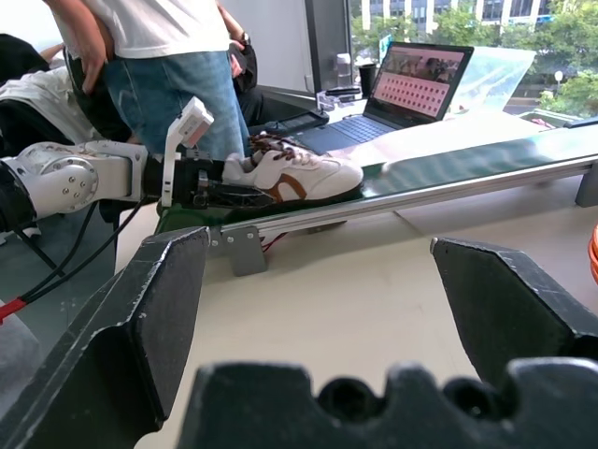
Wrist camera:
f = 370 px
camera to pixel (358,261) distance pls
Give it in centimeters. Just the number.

42.5

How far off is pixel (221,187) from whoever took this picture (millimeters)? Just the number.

385

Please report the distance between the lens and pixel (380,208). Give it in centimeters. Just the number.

41.5

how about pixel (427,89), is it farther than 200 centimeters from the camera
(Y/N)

N

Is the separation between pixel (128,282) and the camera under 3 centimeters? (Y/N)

N

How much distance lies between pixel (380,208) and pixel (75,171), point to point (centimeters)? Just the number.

30.4

